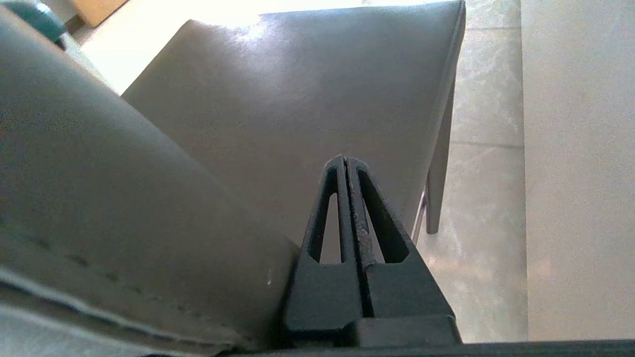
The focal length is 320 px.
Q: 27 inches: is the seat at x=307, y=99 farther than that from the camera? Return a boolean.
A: False
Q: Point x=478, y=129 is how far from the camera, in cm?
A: 92.0 centimeters from the camera.
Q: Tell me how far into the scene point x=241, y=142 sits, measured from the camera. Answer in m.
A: Approximately 0.296 meters.
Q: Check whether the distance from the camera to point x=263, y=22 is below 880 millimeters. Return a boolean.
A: True
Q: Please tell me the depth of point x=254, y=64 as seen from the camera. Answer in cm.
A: I'd estimate 36.3 centimeters.
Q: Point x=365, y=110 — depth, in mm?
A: Approximately 281 millimeters.
